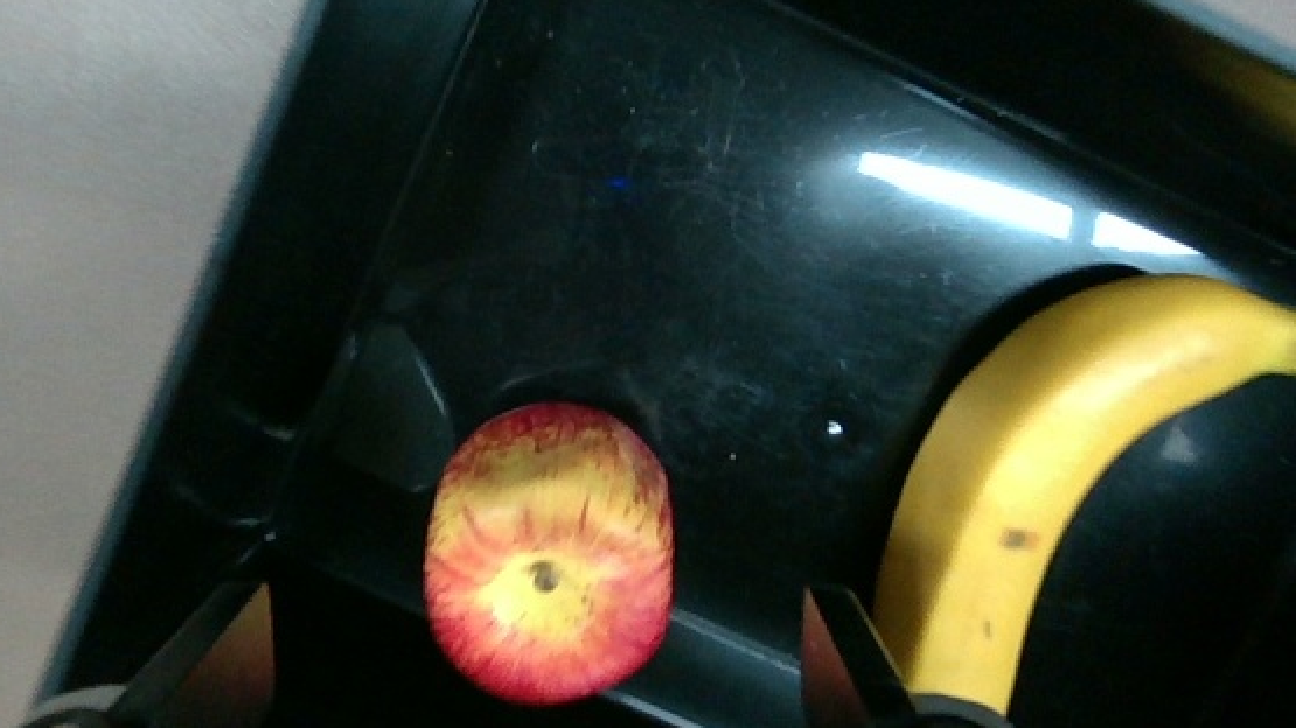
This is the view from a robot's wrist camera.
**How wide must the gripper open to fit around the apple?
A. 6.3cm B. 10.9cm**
A

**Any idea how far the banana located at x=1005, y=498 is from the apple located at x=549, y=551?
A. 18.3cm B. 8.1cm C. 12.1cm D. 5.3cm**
C

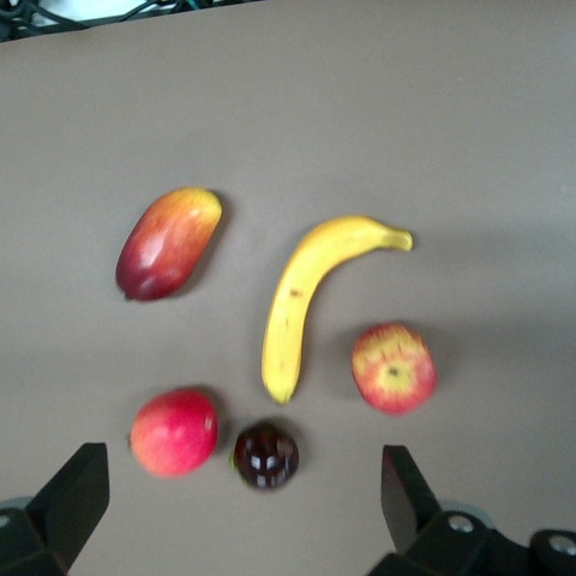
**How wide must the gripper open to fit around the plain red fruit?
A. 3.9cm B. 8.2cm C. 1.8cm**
B

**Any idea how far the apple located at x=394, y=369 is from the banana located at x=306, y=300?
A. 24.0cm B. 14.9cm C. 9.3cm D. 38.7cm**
C

